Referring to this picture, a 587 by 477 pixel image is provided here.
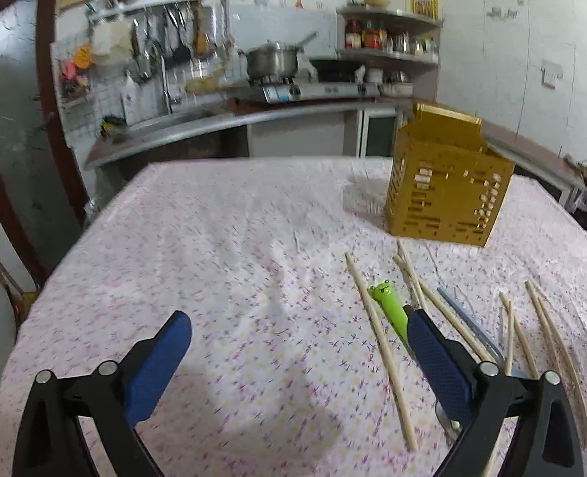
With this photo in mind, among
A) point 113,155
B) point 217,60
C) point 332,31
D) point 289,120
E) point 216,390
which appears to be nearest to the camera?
point 216,390

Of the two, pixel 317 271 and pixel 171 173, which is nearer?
pixel 317 271

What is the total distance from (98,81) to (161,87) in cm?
35.8

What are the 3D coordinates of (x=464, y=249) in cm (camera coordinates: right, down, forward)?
(23.0, 1.4, 30.4)

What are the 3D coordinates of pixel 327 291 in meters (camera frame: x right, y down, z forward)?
(0.033, 0.052, 0.257)

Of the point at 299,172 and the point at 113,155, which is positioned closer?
the point at 299,172

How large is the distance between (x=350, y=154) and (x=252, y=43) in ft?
2.853

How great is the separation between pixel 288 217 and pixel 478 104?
1.787m

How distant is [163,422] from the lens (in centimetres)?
14.7

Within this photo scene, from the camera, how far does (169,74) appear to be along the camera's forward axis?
102.4cm

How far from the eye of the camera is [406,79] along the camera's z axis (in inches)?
62.88

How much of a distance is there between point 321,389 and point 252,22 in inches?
65.41

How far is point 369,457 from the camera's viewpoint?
0.431 ft

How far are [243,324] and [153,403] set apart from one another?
6.35 inches

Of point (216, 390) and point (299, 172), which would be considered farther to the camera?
point (299, 172)

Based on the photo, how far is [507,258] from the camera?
28.7 cm

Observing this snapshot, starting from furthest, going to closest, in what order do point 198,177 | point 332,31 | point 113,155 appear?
1. point 332,31
2. point 113,155
3. point 198,177

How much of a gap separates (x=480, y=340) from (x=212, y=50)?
5.042 feet

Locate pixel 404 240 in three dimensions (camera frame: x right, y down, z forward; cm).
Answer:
(14.2, 0.2, 32.0)

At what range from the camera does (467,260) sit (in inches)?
11.26

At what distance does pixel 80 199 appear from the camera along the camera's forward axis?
3.685 ft

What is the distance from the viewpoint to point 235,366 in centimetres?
19.3

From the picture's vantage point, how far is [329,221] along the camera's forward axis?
13.70 inches
